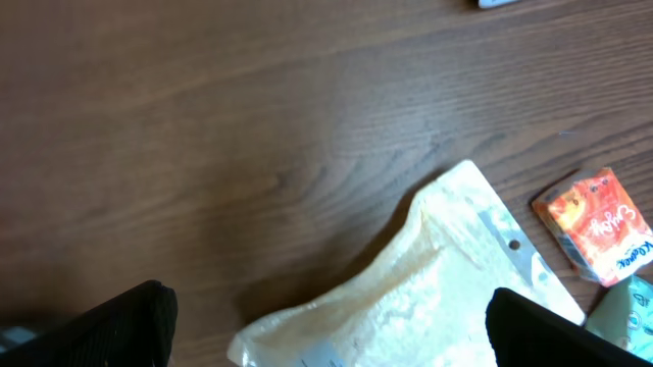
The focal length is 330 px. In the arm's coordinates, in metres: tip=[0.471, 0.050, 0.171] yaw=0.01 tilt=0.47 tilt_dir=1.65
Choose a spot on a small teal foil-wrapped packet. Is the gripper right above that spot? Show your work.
Small teal foil-wrapped packet: pixel (619, 321)
Where the gripper would land: (332, 228)
Error right in the image ≈ 0.209 m
Error up in the image ≈ -0.061 m
Image right, in the arm's axes = (cos(yaw), sin(yaw)) = (cos(0.01), sin(0.01)) = (1.000, 0.010)
Image up, in the arm's axes = (-sin(yaw), cos(yaw)) = (-0.010, 1.000)
Move = error right × image right + error up × image up = 0.209 × (1.000, 0.010) + (-0.061) × (-0.010, 1.000) = (0.210, -0.059) m
New position = tip + move = (0.471, 0.050) + (0.210, -0.059) = (0.681, -0.009) m
Distance to move = √(0.210² + (-0.059)²) = 0.218 m
Lined up (within 0.02 m)? 0.218 ≥ 0.02, so no
